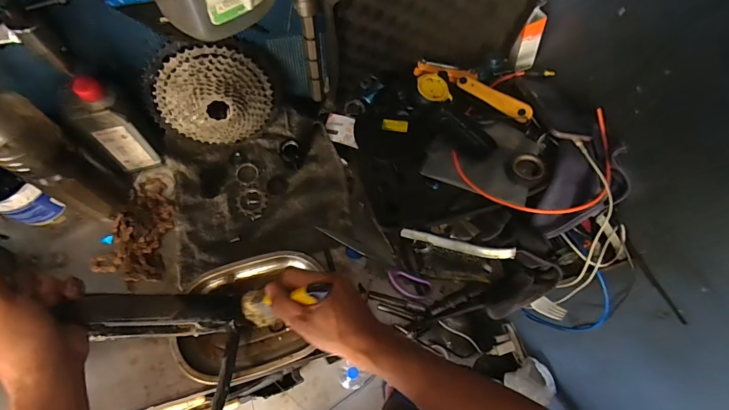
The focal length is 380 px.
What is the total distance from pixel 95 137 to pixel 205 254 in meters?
0.221

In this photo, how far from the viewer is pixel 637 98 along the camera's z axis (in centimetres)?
52.0

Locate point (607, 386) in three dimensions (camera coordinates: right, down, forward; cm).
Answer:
(48.1, 35.9, 74.6)

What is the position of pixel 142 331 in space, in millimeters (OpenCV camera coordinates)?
(-282, 161, 479)

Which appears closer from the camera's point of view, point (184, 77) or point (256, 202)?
point (184, 77)

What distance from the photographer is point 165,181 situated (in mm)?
622

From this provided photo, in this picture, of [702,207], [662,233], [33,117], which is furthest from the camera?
[662,233]

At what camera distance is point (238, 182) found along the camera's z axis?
0.628 meters

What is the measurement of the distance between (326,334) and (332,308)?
1.11 inches

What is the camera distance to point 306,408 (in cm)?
124.8

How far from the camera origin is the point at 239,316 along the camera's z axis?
47.3 cm

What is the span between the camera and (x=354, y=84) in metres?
0.636

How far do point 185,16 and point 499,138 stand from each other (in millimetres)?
500

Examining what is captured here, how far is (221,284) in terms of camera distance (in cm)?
54.9

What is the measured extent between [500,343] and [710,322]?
627 millimetres

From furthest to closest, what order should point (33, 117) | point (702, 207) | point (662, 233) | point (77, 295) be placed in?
point (662, 233) > point (702, 207) > point (33, 117) > point (77, 295)

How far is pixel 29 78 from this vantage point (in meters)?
0.488

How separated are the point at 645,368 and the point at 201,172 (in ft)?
2.676

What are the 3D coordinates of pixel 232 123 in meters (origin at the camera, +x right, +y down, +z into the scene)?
(-0.207, -0.127, 0.592)

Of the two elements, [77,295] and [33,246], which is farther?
[33,246]

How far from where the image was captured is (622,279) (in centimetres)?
62.5

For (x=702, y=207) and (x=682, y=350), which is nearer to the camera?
(x=702, y=207)

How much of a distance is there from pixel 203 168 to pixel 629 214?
685mm
